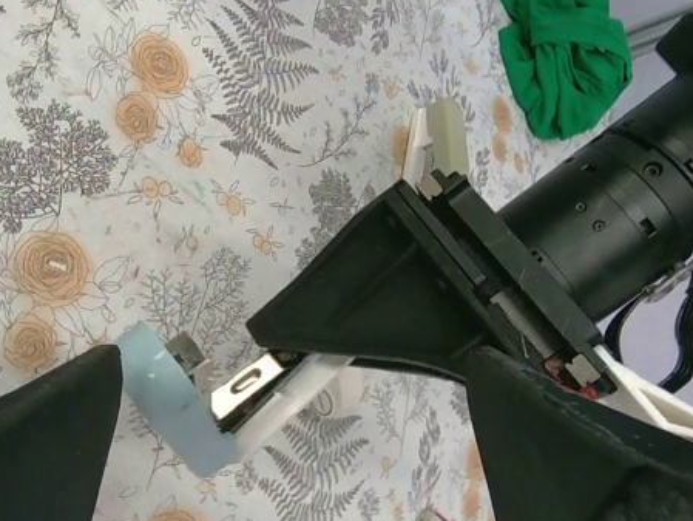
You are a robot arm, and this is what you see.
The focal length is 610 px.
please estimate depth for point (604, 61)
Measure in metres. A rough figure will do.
about 0.74 m
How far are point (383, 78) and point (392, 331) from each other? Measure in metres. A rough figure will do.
about 0.36 m
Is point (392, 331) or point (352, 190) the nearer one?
point (392, 331)
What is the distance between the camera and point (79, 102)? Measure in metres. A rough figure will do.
about 0.33 m
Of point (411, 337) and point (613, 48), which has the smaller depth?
point (411, 337)
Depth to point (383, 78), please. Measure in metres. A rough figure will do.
about 0.53 m
